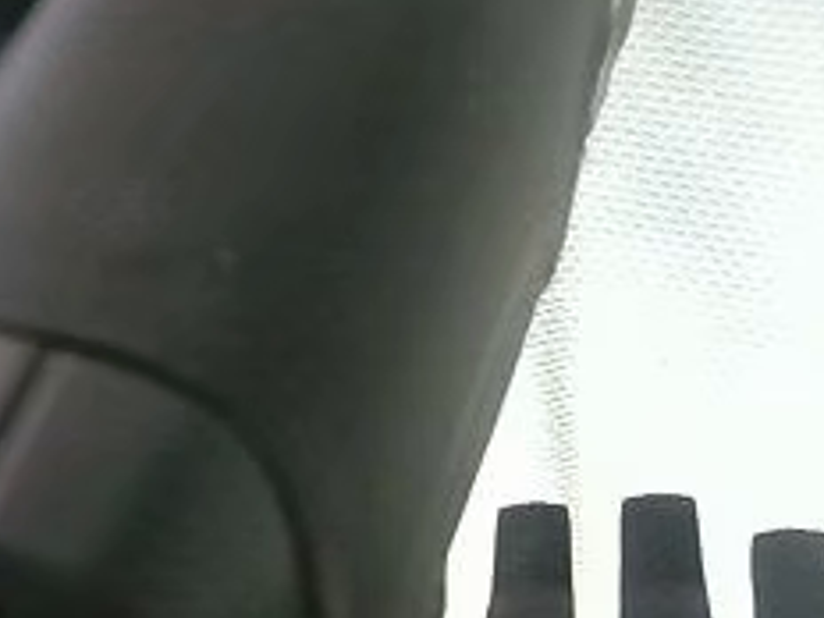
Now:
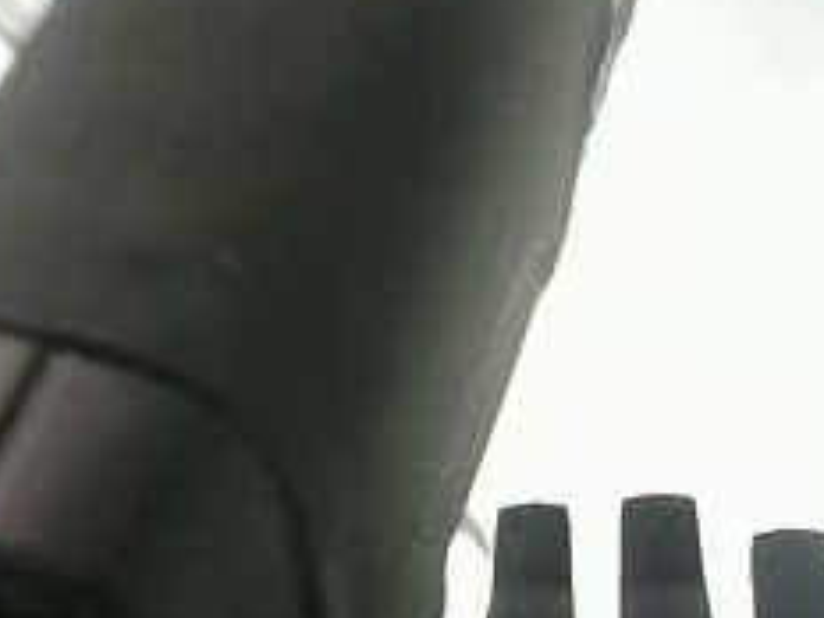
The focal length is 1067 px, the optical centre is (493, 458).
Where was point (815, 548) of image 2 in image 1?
on the gripper
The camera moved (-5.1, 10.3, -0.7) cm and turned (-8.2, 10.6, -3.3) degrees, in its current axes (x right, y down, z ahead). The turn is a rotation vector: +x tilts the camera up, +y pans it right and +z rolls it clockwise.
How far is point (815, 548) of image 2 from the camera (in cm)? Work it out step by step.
Match in image 1: it moves with the camera, so can't triangulate
Estimated depth ≈ 13.6 cm
